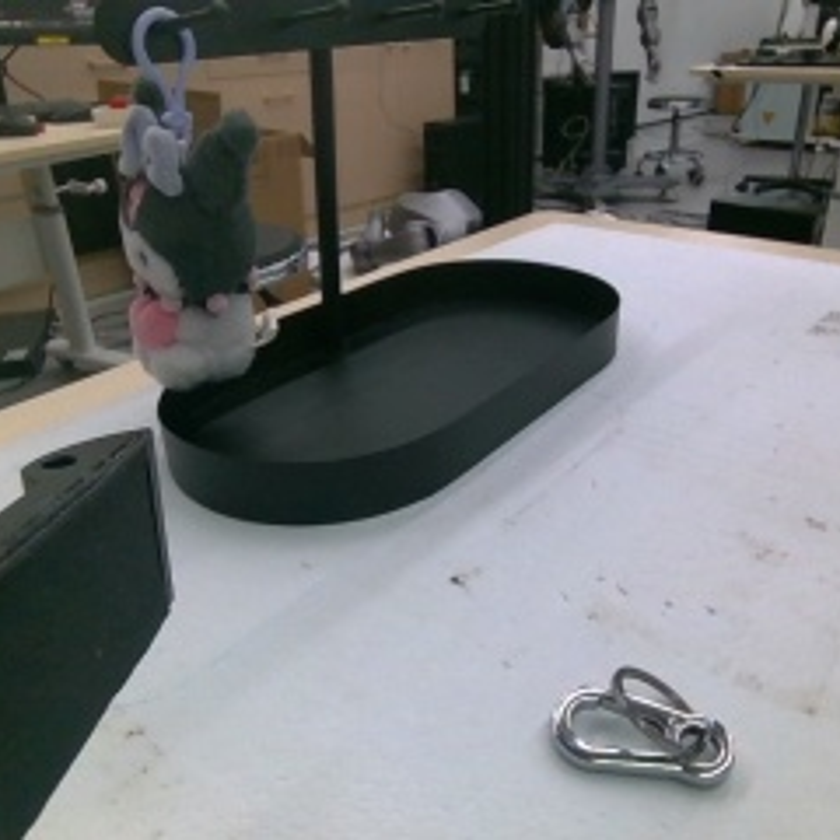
If this shot were displayed mirrored, like a selfie preview, is the clip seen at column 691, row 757 on the left or right of the plush toy?
=> Left.
If a torch held at the camera lights two identical objects, which ends up lit more strongly, the plush toy or the clip?
=> The clip.
With depth measured from the camera, does `depth(the clip) > depth(the plush toy)` hold?
=> No.
If the plush toy tows the clip behind it, which way is the pair heading in the image, right or left?
=> Left.
